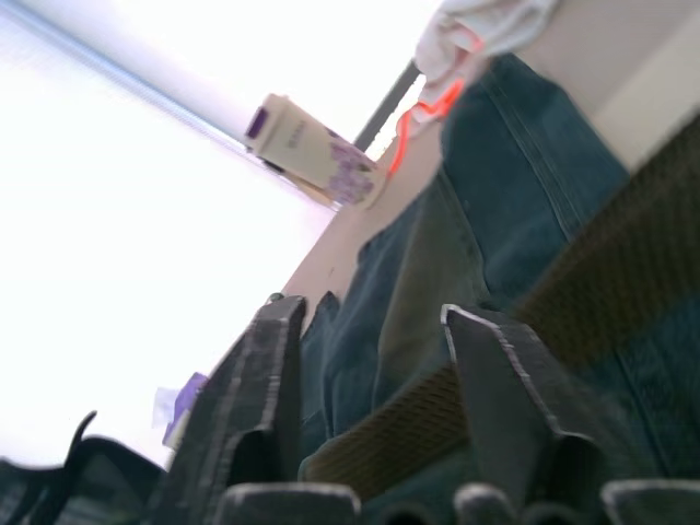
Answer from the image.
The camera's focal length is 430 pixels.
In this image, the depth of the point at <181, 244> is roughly 40in.
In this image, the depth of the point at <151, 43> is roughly 32in.
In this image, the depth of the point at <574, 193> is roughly 9in.
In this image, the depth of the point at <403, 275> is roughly 13in.
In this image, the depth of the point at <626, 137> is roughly 9in.
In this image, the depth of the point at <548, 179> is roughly 10in.
